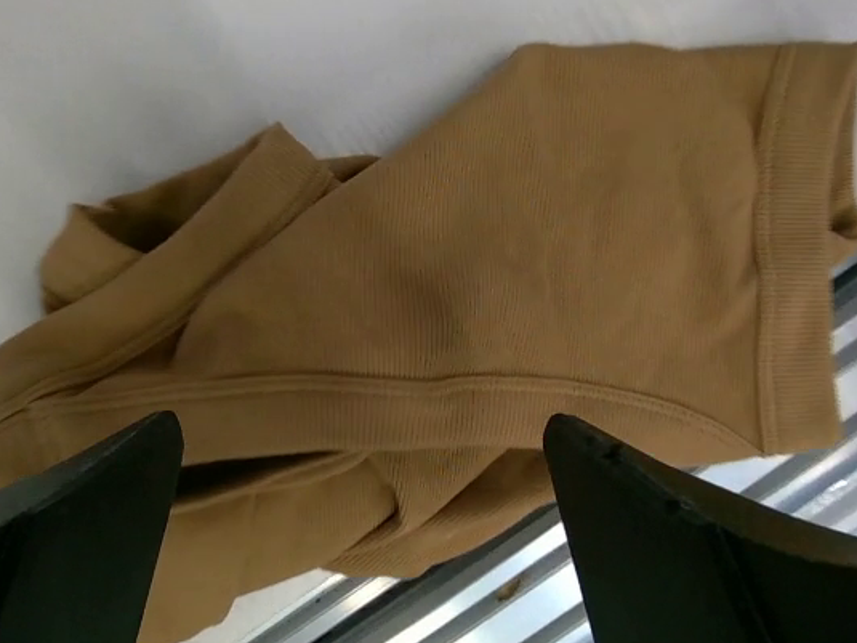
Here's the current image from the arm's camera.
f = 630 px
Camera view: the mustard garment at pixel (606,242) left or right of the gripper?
Should be right.
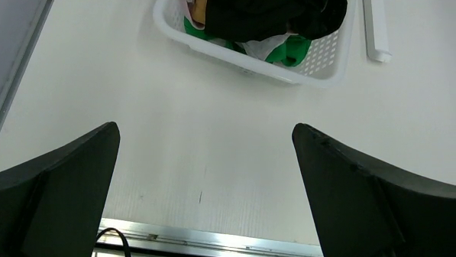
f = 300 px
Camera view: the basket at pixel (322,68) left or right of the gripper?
Should be right.
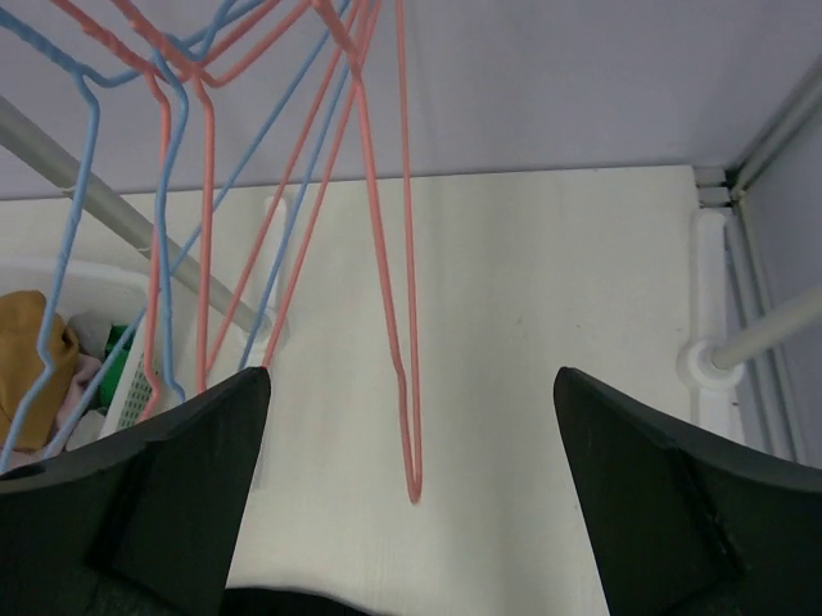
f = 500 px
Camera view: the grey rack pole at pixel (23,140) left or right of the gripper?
Should be left.
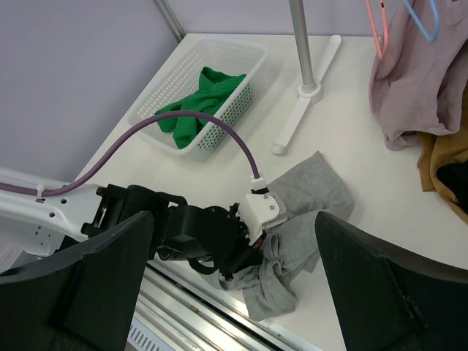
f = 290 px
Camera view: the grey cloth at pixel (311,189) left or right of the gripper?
Should be right.
